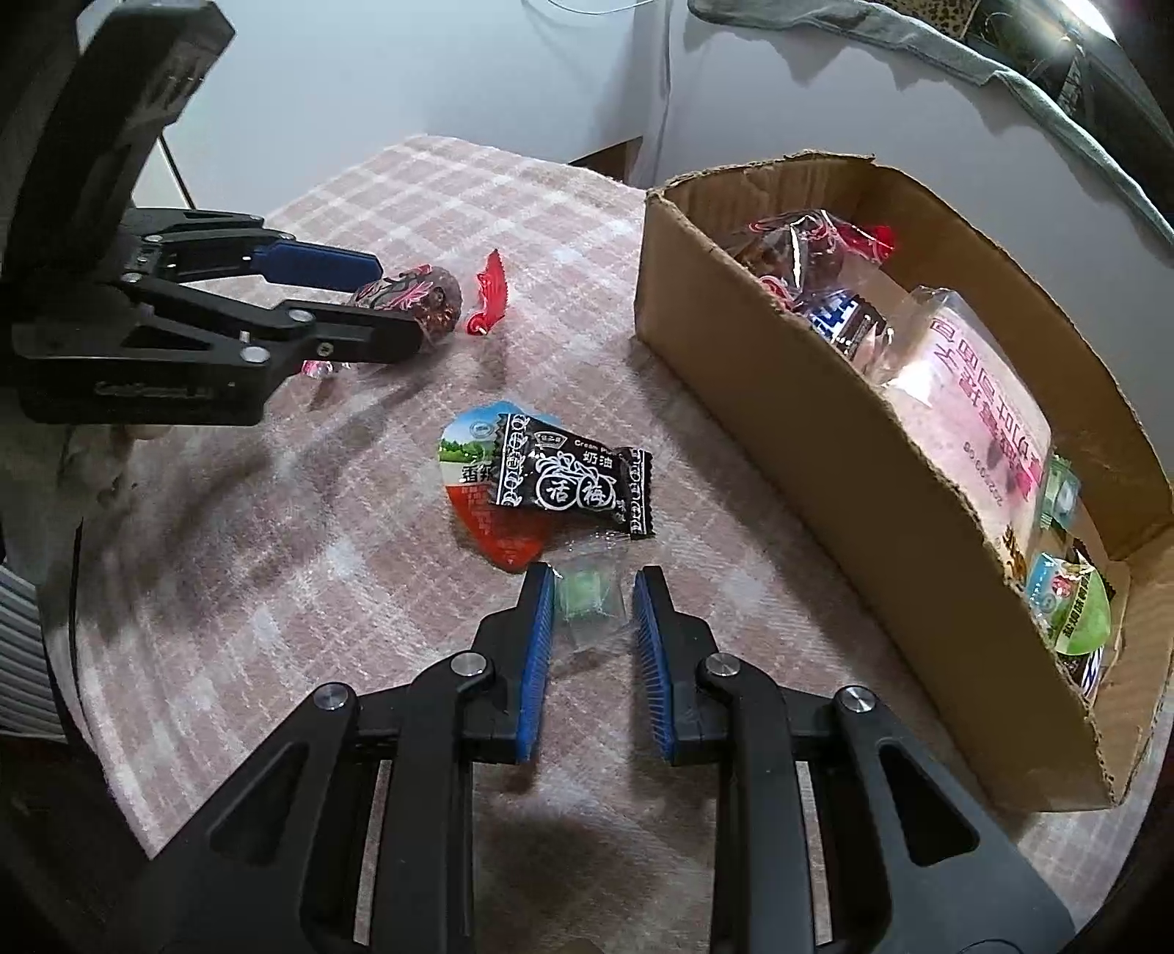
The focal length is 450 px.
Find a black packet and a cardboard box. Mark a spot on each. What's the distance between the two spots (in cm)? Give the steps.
Black packet: at (544, 465), depth ≈ 12.3 cm
Cardboard box: at (919, 558), depth ≈ 8.7 cm
Gap in the image plane ≈ 9.5 cm
Depth gap = 12.3 - 8.7 = 3.6 cm
Straight-line distance = sqrt(gap in the image plane^2 + depth gap^2) = sqrt(9.5^2 + 3.6^2) = 10.2 cm
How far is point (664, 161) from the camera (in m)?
0.608
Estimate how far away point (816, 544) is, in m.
0.131
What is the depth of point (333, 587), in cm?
12.2
